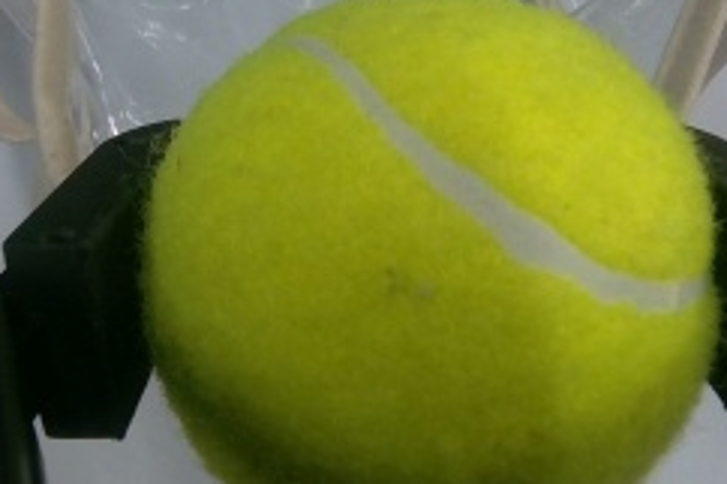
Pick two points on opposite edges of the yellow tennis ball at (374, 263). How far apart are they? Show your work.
Real span ≈ 6.4 cm
Endpoints: (145, 263), (710, 263)
Span in pixels = 710 − 145 = 565 px
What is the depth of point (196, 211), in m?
0.071
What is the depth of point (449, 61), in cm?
7.0
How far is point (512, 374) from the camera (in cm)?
6.1
